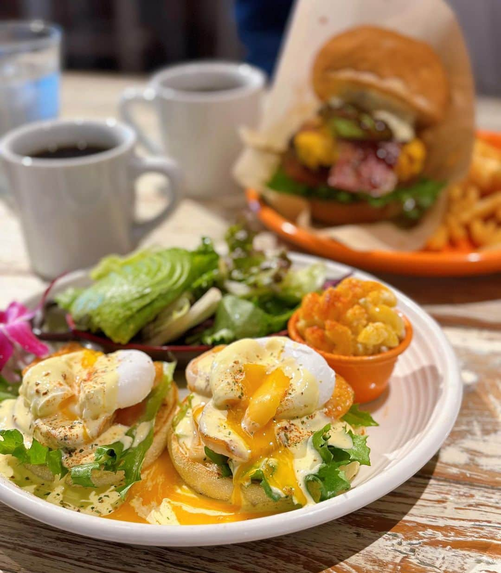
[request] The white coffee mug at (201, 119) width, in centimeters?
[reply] 10.7 cm
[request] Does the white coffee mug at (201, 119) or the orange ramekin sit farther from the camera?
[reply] the white coffee mug
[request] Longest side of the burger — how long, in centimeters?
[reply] 14.7 cm
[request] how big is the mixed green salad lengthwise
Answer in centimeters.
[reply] 15.1 cm
